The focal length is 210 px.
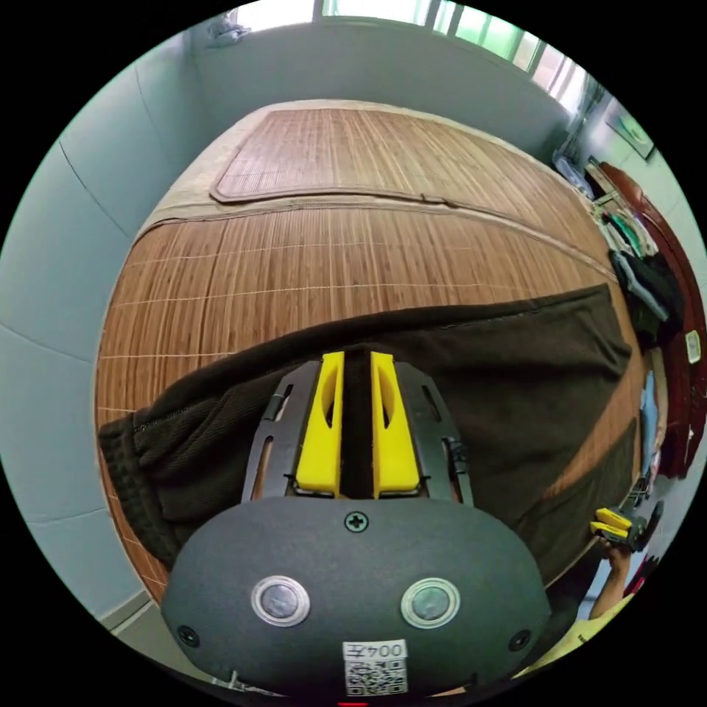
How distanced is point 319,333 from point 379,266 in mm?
107

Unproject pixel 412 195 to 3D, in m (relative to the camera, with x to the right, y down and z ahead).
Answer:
(0.088, -0.255, 0.255)

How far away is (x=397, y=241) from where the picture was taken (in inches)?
8.95

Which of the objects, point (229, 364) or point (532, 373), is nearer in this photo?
point (229, 364)

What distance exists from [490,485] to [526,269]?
0.313 m

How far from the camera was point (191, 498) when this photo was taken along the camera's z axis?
12.1 cm

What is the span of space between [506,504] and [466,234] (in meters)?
0.344

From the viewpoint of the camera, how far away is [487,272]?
0.755 ft

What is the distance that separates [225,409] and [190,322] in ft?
0.352

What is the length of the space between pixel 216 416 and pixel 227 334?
0.081 meters

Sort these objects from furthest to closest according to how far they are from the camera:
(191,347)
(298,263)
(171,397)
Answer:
(298,263) > (191,347) > (171,397)

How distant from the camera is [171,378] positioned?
15.7 cm

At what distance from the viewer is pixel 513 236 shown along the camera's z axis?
26.0cm

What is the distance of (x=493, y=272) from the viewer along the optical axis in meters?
0.232

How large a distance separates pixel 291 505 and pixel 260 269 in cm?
22.5

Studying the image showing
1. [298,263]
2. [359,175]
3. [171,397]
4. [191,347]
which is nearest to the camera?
[171,397]

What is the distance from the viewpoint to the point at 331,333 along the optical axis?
0.179 meters

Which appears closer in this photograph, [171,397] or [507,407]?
[171,397]

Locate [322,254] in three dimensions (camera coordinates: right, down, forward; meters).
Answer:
(-0.037, -0.118, 0.213)

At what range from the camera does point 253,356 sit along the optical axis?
162 mm

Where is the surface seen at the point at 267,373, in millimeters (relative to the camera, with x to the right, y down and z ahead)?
(-74, 11, 165)

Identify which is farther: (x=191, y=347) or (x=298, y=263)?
(x=298, y=263)

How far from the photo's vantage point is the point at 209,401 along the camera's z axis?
14.7 centimetres
